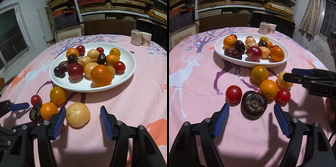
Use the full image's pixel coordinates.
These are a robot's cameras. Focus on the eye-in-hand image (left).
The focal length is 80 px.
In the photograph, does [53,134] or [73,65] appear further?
[73,65]

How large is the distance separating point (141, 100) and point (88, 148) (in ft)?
0.439

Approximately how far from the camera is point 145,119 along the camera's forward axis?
9.8cm

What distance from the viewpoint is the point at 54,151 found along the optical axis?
0.093 m

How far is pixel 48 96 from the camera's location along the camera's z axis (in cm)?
19.2

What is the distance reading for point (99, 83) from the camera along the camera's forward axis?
14.5 centimetres

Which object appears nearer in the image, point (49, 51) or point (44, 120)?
point (44, 120)

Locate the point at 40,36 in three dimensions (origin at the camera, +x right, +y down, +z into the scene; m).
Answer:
(-0.803, -0.902, 1.141)

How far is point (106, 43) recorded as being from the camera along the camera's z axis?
0.282 meters

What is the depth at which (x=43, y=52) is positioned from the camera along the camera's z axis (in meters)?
0.492

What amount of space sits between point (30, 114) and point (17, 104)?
0.154ft

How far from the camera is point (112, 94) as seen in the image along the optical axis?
15.6cm

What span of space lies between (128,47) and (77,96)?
34.4cm

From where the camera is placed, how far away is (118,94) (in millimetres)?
153

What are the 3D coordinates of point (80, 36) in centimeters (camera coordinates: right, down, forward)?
(-5.9, -82.5, 120.5)

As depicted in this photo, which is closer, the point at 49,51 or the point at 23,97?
the point at 23,97

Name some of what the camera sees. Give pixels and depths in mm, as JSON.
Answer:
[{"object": "yellow fruit", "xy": [78, 114], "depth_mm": 113}, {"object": "orange-yellow tomato", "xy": [58, 96], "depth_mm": 150}]

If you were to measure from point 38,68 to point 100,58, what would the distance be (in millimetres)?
273
